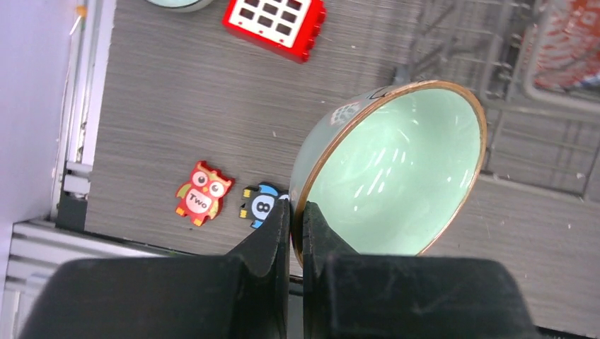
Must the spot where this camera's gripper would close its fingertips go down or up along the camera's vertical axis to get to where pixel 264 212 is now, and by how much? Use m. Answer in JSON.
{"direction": "down", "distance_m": 0.030}

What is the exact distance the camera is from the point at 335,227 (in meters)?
0.184

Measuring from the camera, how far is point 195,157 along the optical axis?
0.377 meters

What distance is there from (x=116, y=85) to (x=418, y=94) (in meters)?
0.368

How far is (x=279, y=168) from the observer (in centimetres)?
37.3

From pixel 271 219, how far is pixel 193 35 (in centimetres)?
33.2

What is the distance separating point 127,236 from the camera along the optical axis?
0.388 m

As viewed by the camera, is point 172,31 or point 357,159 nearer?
point 357,159

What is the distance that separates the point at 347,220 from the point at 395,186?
3.8cm

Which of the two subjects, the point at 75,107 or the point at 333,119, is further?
the point at 75,107

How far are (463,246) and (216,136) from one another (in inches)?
13.00

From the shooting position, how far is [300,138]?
1.212ft

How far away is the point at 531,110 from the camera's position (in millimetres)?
354

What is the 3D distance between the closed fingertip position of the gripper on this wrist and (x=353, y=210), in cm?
5.5

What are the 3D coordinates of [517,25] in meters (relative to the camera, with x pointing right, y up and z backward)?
(0.250, 0.168, -0.347)

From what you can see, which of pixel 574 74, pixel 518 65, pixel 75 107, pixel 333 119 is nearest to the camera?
pixel 333 119

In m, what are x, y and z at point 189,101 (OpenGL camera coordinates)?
(-0.135, 0.086, -0.372)

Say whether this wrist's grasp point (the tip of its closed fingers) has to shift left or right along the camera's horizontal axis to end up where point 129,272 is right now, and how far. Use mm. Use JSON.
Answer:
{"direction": "left", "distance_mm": 16}

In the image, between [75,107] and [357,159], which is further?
[75,107]

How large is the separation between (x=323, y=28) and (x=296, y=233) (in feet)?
1.056

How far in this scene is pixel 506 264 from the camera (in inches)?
14.56

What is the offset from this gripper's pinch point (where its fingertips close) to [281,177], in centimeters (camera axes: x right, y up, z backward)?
(-2.0, 1.0, -22.5)

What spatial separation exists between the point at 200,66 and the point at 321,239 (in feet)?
1.106

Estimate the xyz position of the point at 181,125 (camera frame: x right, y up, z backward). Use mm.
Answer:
(-145, 57, -375)

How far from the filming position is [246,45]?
1.194ft

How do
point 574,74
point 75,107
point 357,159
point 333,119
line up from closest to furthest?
point 333,119
point 357,159
point 574,74
point 75,107

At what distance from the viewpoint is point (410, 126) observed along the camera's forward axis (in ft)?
0.574
